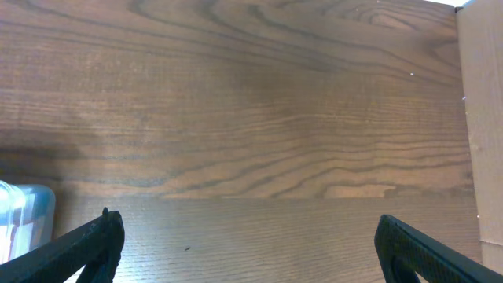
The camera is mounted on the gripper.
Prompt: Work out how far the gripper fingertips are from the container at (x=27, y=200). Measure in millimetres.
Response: About 261 millimetres from the container at (x=27, y=200).

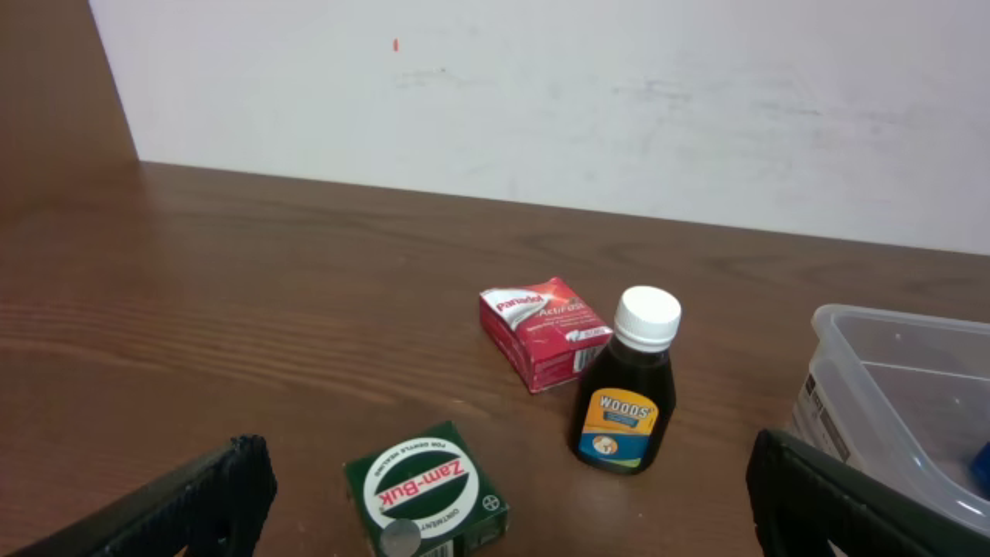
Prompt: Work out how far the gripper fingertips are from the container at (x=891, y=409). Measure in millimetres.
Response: About 198 millimetres from the container at (x=891, y=409).

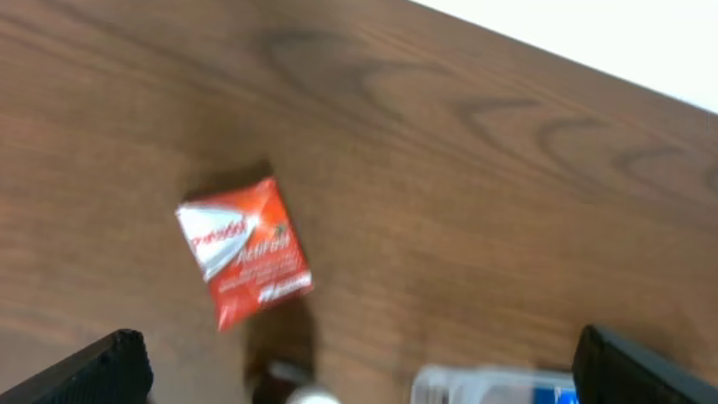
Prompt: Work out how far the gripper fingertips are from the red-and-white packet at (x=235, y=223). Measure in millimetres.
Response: About 234 millimetres from the red-and-white packet at (x=235, y=223).

